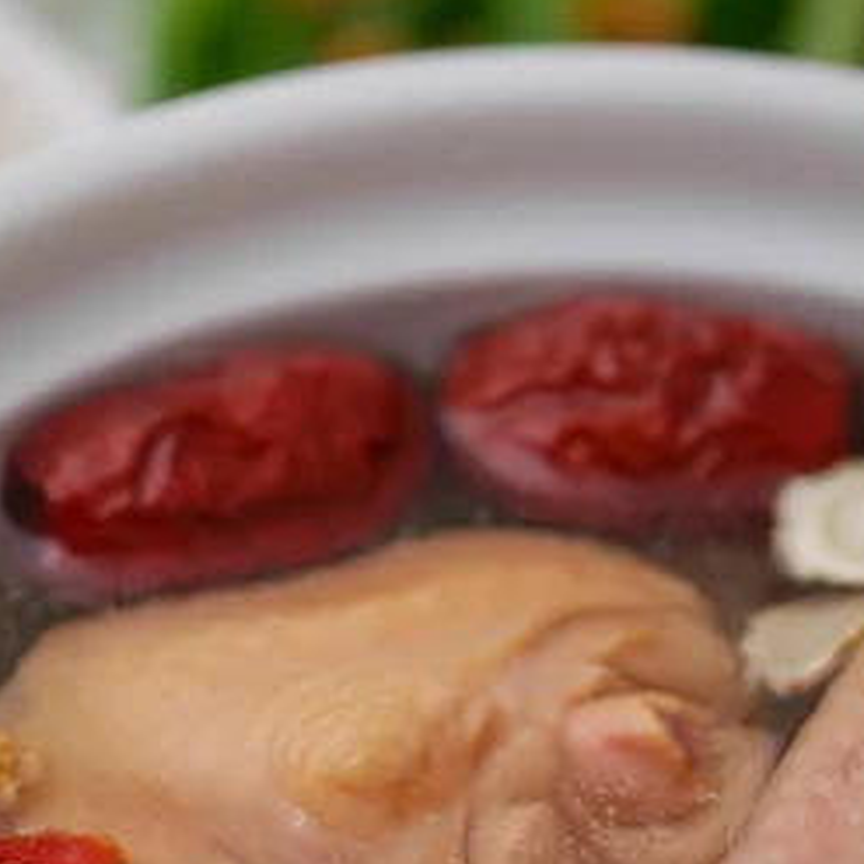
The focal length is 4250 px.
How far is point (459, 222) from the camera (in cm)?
30.4
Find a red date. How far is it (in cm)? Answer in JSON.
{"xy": [218, 470], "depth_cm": 30.2}
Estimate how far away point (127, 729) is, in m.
0.281
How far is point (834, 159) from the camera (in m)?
0.292
